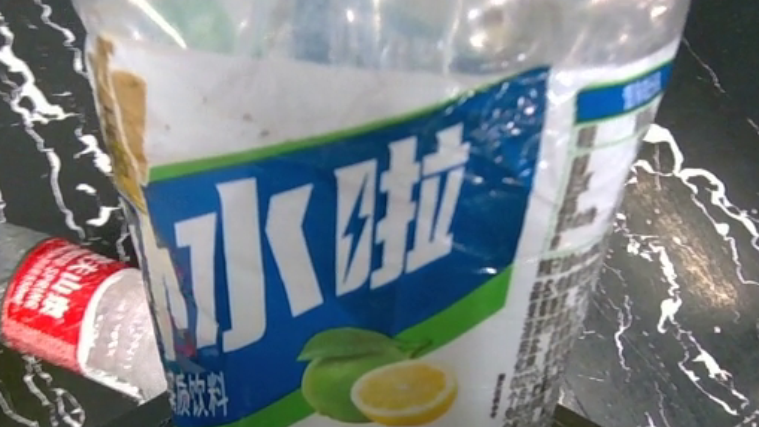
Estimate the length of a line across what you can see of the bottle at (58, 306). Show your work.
Real size ≈ 6.1 cm
Endpoints: (39, 355), (83, 248)
Size in pixels = √((83 - 39)² + (355 - 248)²) = 116 px
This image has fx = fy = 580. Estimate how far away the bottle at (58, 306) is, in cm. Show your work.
Depth = focal length × real size / size in pixels = 580 × 6.1 / 116 = 30.5 cm
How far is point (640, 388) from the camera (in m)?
0.340
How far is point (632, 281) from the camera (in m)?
0.344
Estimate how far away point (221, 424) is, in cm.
7.6
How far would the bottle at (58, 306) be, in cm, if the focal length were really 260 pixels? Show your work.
Depth = focal length × real size / size in pixels = 260 × 6.1 / 116 = 13.7 cm
